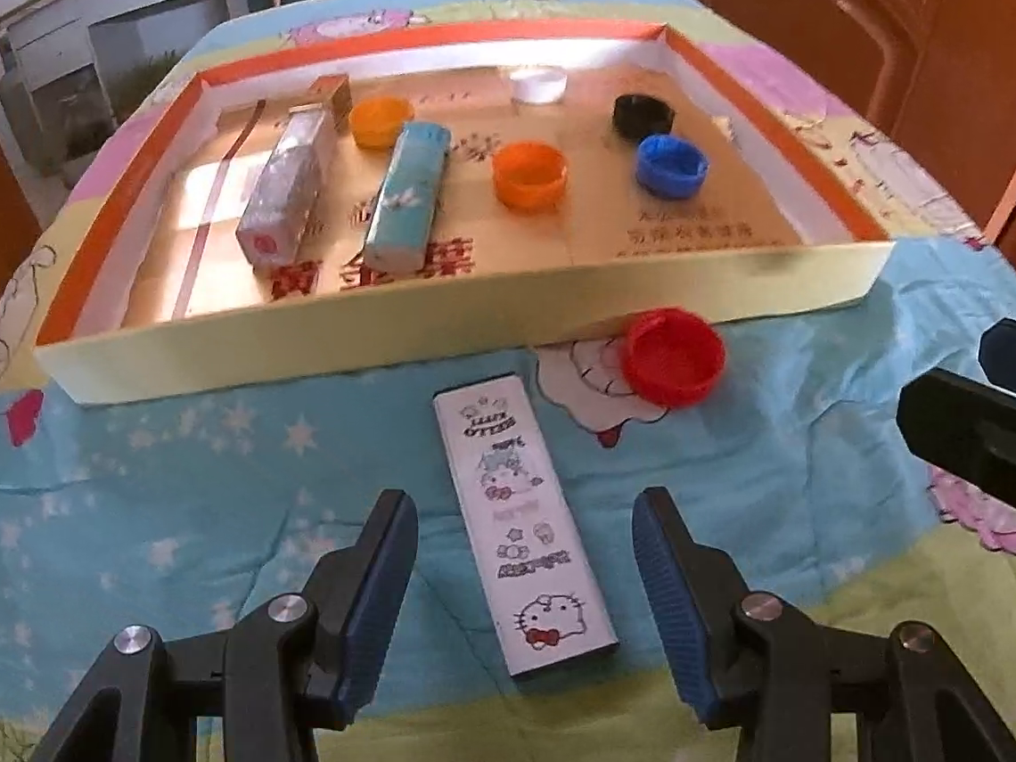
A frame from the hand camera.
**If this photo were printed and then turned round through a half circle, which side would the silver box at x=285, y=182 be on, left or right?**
right

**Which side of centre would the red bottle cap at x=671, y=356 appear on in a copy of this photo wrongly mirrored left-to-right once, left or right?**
left

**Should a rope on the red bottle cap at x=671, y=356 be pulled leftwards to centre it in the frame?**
yes

